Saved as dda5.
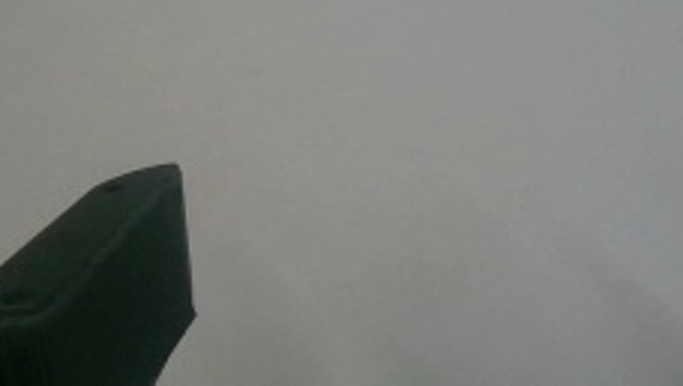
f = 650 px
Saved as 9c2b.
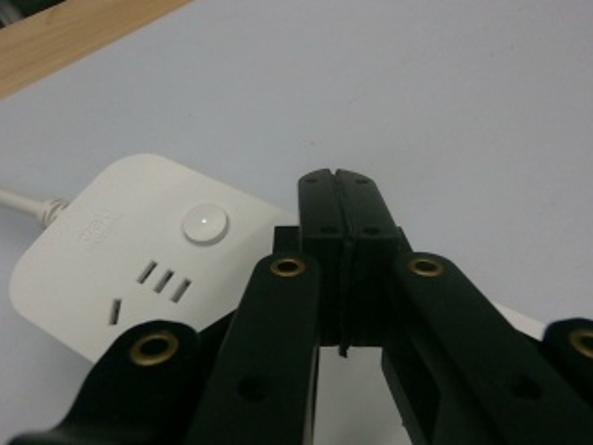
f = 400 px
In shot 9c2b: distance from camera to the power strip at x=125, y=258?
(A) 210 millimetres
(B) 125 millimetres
(B) 125 millimetres
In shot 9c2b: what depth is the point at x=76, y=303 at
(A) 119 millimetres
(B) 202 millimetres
(A) 119 millimetres
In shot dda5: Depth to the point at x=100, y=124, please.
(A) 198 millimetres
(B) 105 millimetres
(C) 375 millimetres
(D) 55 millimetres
(A) 198 millimetres
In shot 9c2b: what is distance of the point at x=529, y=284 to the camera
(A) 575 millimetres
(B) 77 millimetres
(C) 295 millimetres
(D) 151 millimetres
(D) 151 millimetres
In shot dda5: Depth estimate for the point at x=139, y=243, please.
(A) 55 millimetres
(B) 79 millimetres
(B) 79 millimetres
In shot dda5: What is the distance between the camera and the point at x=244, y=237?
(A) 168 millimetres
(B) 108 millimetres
(A) 168 millimetres
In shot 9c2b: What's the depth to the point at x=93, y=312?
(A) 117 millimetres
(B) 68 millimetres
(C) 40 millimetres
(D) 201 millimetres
(A) 117 millimetres
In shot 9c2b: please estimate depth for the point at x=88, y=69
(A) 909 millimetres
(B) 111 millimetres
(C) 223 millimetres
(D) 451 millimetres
(C) 223 millimetres
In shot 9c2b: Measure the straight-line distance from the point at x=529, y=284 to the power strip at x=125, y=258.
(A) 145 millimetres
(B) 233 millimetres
(A) 145 millimetres
